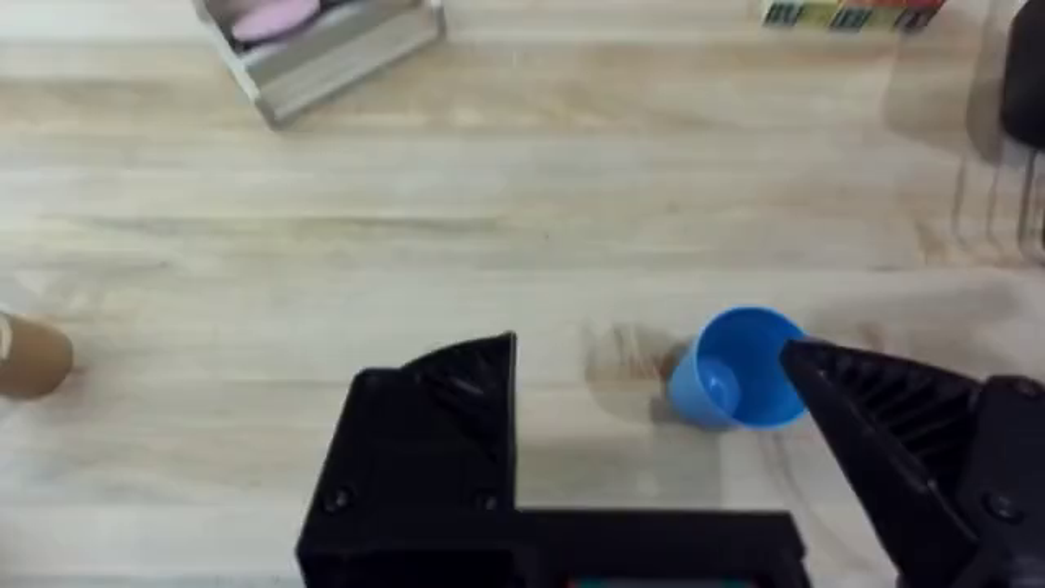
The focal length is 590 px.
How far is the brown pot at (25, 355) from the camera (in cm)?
44.4
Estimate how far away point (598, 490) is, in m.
0.441
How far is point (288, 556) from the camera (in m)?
0.428
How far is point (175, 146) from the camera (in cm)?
54.2
